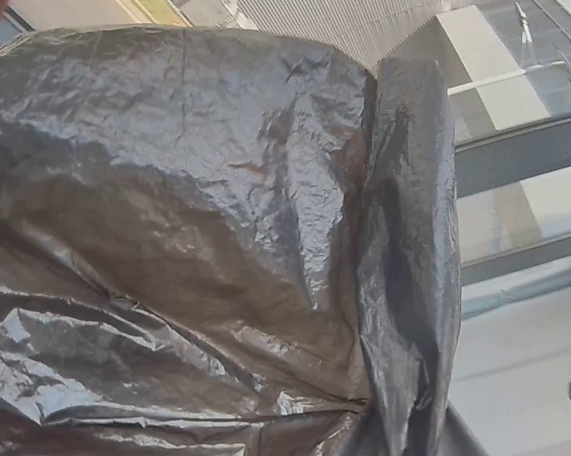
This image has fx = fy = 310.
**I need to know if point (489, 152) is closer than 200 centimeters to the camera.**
yep

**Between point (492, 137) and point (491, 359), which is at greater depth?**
point (491, 359)

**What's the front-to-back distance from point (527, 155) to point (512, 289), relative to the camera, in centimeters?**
160.3 centimeters

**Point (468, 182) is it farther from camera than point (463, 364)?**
nope

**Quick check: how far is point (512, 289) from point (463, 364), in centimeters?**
91.2 centimeters

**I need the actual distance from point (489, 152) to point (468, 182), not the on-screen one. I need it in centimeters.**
12.5 centimeters

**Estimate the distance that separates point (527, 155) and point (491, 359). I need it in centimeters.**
256.4 centimeters

